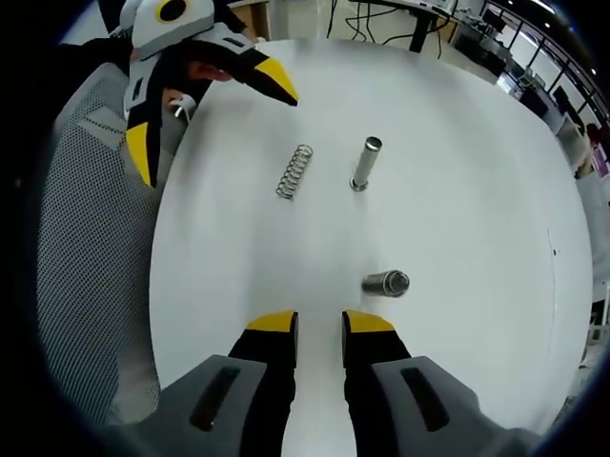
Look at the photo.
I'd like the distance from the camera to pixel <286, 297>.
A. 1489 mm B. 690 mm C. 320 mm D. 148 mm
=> D
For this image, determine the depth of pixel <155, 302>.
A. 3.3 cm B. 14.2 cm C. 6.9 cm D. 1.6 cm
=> B
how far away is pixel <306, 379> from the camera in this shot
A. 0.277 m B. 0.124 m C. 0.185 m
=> B
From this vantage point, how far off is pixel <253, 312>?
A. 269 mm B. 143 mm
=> B
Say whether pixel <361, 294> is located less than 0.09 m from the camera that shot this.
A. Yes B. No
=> B
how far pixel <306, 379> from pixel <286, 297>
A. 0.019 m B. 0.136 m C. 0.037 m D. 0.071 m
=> D
